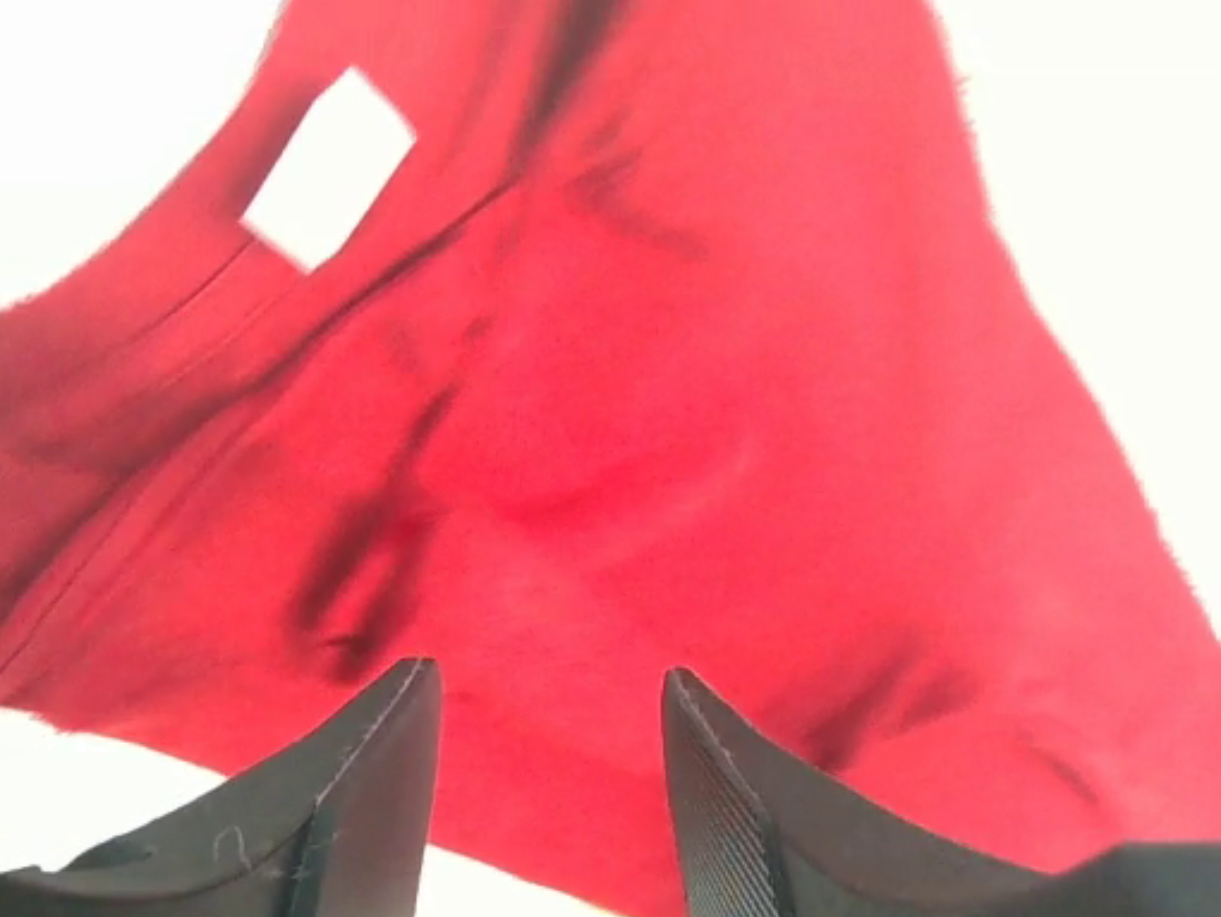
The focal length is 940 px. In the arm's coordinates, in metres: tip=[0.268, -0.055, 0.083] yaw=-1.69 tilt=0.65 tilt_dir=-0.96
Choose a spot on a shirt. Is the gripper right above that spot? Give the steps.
Shirt: pixel (714, 422)
Going straight down, the gripper lands at: (387, 531)
Offset right in the picture: about 0.086 m
Offset up in the picture: about 0.011 m
Picture right, in the arm's axes = (cos(yaw), sin(yaw)) = (cos(-1.69), sin(-1.69)) = (-0.119, -0.993)
Picture up, in the arm's axes = (-sin(yaw), cos(yaw)) = (0.993, -0.119)
Move = offset right * picture right + offset up * picture up = 0.086 * (-0.119, -0.993) + 0.011 * (0.993, -0.119) = (0.001, -0.087) m
New position = tip + move = (0.268, -0.055) + (0.001, -0.087) = (0.269, -0.142) m
Distance to move = sqrt(0.001^2 + (-0.087)^2) = 0.087 m
Lined up (within 0.02 m)? 0.087 >= 0.02, so no
